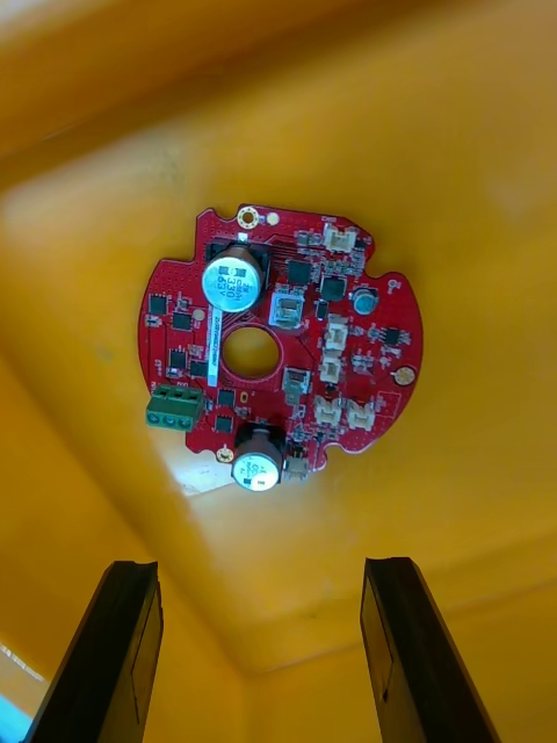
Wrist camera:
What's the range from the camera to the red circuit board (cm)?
13.2
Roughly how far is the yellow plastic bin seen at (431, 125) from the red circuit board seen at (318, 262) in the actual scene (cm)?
4.9
